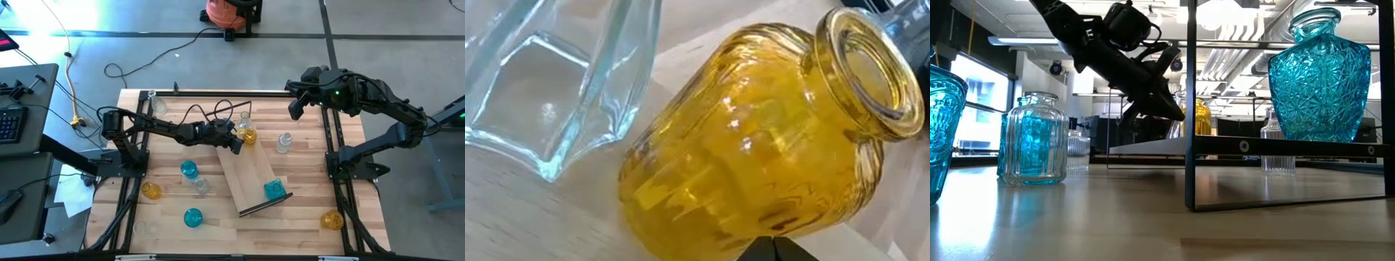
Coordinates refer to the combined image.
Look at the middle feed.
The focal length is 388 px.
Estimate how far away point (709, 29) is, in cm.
28.5
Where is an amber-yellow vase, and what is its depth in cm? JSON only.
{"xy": [753, 171], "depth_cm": 10.9}
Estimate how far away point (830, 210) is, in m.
0.114
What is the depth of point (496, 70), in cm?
13.6
